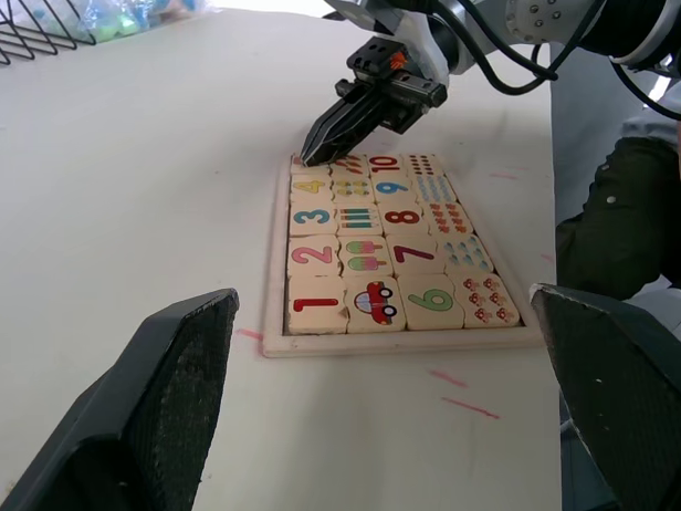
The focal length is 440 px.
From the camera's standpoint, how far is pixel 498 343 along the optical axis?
0.638 ft

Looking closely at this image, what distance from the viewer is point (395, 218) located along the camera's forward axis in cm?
26.9

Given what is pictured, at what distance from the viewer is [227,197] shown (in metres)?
0.29

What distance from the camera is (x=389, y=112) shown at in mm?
317

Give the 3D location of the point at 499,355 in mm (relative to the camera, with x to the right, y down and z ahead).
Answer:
(70, 44, 191)

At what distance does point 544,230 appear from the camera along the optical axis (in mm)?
273

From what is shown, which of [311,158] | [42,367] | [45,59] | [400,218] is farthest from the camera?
[45,59]

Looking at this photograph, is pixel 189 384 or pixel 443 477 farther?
pixel 443 477

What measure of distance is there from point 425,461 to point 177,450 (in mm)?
110

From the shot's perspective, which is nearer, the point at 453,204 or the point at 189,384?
the point at 189,384

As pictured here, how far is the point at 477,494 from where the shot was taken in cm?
14.4

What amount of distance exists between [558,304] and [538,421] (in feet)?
0.32

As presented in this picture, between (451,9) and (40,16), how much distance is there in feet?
2.02

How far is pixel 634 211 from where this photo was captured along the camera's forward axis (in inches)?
32.96

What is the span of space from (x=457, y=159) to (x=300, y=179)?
13.3cm

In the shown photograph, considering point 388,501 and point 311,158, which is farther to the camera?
point 311,158

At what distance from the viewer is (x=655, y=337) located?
6.8 centimetres

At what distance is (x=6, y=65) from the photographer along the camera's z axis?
1.613 feet

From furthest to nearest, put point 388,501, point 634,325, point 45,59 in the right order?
point 45,59 → point 388,501 → point 634,325

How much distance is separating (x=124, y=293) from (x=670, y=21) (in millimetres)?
380

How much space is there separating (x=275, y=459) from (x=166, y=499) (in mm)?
94

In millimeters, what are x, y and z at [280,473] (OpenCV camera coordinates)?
(-20, 74, 147)

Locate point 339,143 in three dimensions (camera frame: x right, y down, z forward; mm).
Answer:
(0, -81, 315)
